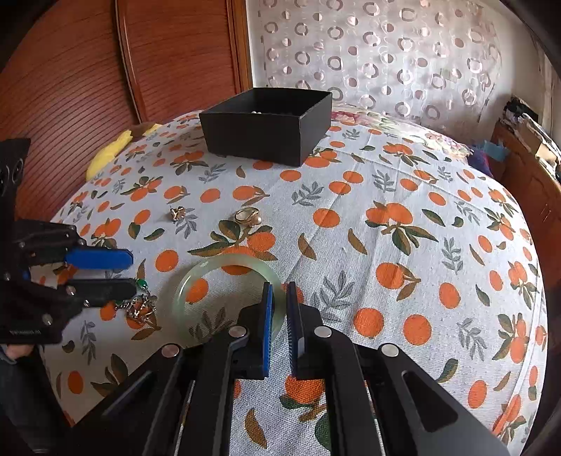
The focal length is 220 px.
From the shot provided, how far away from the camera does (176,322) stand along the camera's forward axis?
120mm

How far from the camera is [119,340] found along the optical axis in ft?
0.357

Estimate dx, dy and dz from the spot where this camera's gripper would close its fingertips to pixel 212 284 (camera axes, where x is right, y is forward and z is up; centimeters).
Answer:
(-4.6, 0.8, 0.4)

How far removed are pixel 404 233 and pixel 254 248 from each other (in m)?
0.120

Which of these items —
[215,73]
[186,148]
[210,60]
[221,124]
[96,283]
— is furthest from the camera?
[215,73]

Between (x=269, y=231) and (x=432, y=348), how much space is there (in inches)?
5.67

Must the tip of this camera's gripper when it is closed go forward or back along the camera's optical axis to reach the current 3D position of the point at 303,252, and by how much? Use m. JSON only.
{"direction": "forward", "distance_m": 0.020}

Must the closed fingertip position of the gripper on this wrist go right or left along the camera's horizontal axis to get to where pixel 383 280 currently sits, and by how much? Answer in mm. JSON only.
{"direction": "right", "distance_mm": 69}

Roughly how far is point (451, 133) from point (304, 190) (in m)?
2.152

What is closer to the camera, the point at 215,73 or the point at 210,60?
the point at 210,60

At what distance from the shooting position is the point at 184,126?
34.9 centimetres

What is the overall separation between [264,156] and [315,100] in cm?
12.5

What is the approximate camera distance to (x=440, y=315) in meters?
0.108

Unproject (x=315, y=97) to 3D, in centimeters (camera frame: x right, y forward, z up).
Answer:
(5.0, 25.1, 19.3)

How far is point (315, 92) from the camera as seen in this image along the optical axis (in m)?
0.247

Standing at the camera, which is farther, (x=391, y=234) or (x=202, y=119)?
(x=202, y=119)

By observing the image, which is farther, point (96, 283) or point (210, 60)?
point (210, 60)

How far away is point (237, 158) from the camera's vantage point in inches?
9.42

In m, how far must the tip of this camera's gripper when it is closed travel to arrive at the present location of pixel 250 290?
0.020

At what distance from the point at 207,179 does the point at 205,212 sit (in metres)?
0.051

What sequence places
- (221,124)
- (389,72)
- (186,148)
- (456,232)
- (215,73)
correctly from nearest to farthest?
(456,232), (221,124), (186,148), (215,73), (389,72)

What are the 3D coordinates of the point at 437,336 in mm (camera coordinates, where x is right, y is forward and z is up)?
(101, 100, -64)

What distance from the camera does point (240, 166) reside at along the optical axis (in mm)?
227

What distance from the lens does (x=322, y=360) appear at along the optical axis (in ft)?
0.233

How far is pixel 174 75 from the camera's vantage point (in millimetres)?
718

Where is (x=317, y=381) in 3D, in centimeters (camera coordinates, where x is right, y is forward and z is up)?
(2.0, 9.5, -7.7)

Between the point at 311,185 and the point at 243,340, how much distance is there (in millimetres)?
157
